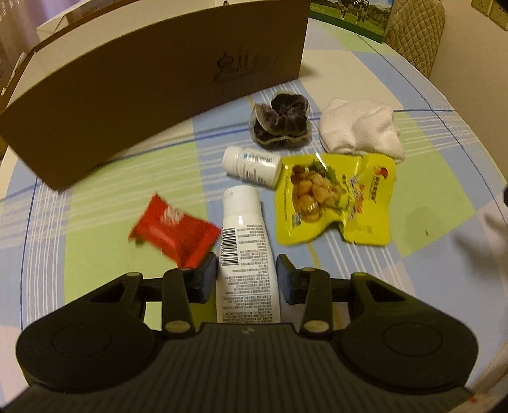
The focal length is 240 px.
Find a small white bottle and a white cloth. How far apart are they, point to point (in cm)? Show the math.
Small white bottle: at (254, 165), depth ≈ 18.7 cm
White cloth: at (360, 132), depth ≈ 19.0 cm
Difference across the image ≈ 10.2 cm
Depth difference = 19.0 - 18.7 = 0.3 cm
Total distance = √(difference across the image² + depth difference²) = √(10.2² + 0.3²) = 10.2 cm
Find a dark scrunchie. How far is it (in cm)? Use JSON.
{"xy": [281, 121], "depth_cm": 20.1}
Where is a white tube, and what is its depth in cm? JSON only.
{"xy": [243, 251], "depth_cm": 14.6}
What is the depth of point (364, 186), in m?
0.186
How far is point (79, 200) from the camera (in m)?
0.198
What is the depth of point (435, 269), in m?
0.158
